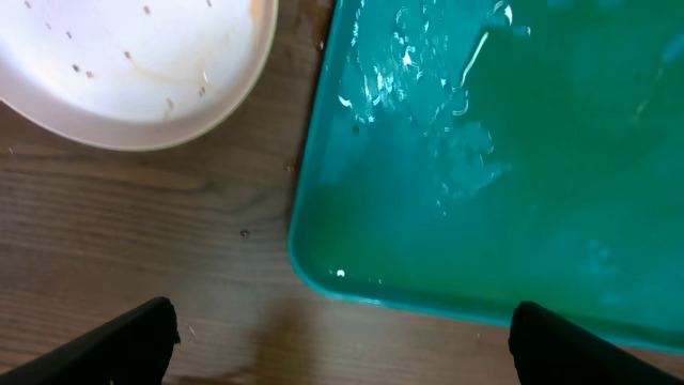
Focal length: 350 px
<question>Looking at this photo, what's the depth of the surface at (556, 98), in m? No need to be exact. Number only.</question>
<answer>0.25</answer>
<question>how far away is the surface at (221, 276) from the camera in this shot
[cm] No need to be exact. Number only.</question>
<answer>27</answer>
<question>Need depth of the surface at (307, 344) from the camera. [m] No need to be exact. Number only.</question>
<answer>0.30</answer>
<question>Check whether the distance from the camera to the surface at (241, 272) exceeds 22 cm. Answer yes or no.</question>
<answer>yes</answer>
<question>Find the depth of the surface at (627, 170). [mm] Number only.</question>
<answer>268</answer>
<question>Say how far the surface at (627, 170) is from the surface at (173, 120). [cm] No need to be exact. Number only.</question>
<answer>34</answer>
